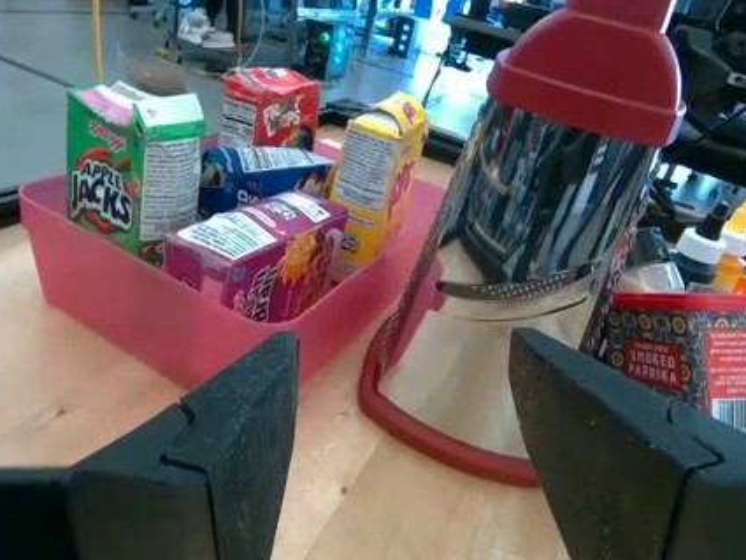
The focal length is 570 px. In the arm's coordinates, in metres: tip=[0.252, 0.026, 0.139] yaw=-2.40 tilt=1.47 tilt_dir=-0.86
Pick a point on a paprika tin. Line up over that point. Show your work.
Paprika tin: pixel (687, 366)
Spot straight below the gripper: below the picture
Offset right in the picture: about 0.165 m
Offset up in the picture: about 0.121 m
Picture right, in the arm's axes = (cos(yaw), sin(yaw)) = (cos(-2.40), sin(-2.40)) = (-0.737, -0.675)
Picture up, in the arm's axes = (-sin(yaw), cos(yaw)) = (0.675, -0.737)
Move = offset right * picture right + offset up * picture up = 0.165 * (-0.737, -0.675) + 0.121 * (0.675, -0.737) = (-0.040, -0.201) m
Goal = tip + move = (0.252, 0.026) + (-0.040, -0.201) = (0.212, -0.175) m
Distance to move = sqrt((-0.040)^2 + (-0.201)^2) = 0.205 m
Already lined up (within 0.02 m)? 0.205 >= 0.02, so no
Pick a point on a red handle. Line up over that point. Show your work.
Red handle: pixel (618, 48)
Spot straight below the gripper: below the picture
Offset right in the picture: about 0.079 m
Offset up in the picture: about 0.132 m
Picture right, in the arm's axes = (cos(yaw), sin(yaw)) = (cos(-2.40), sin(-2.40)) = (-0.737, -0.675)
Picture up, in the arm's axes = (-sin(yaw), cos(yaw)) = (0.675, -0.737)
Move = offset right * picture right + offset up * picture up = 0.079 * (-0.737, -0.675) + 0.132 * (0.675, -0.737) = (0.031, -0.151) m
Goal = tip + move = (0.252, 0.026) + (0.031, -0.151) = (0.283, -0.125) m
Distance to move = sqrt(0.031^2 + (-0.151)^2) = 0.154 m
Already lined up (within 0.02 m)? 0.154 >= 0.02, so no
